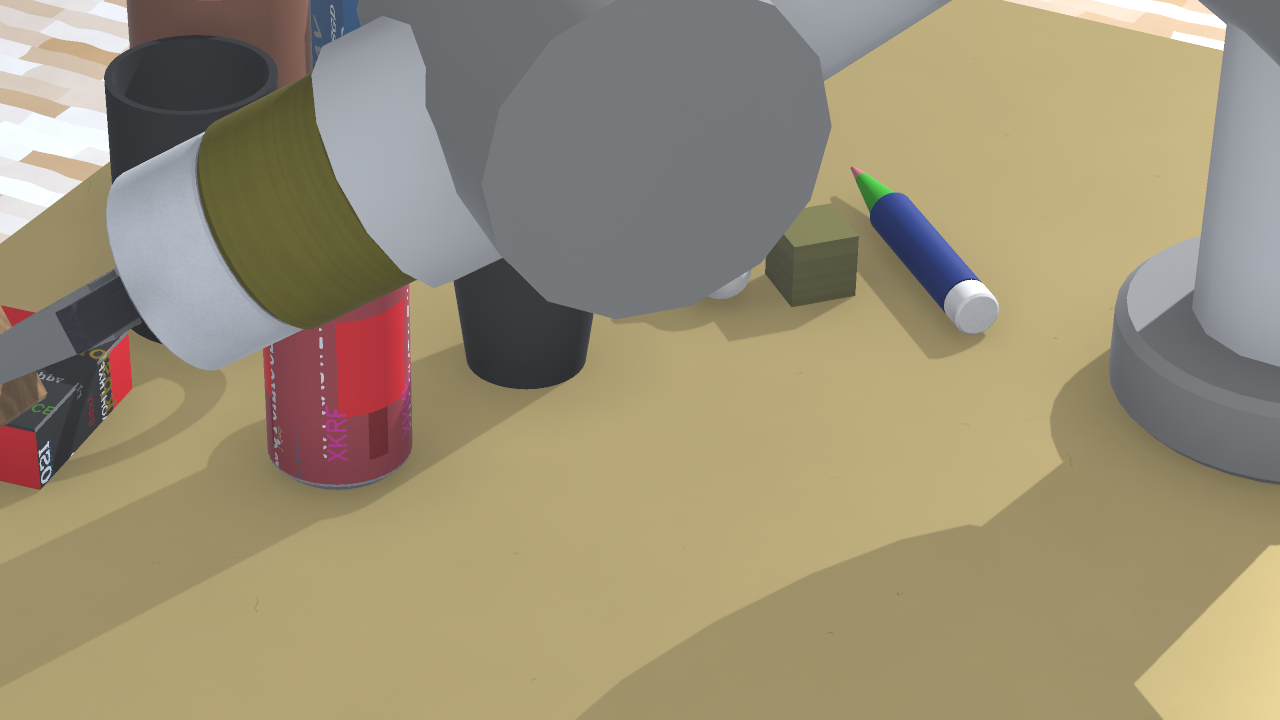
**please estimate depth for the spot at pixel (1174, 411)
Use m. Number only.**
1.26

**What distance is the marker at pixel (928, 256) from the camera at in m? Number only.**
1.35

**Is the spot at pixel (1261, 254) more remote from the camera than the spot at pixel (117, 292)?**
yes

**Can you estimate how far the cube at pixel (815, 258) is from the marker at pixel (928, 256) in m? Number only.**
0.05

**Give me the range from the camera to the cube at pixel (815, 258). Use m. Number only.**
1.34

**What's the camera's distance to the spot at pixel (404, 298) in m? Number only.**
1.21

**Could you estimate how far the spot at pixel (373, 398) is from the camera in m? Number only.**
1.22

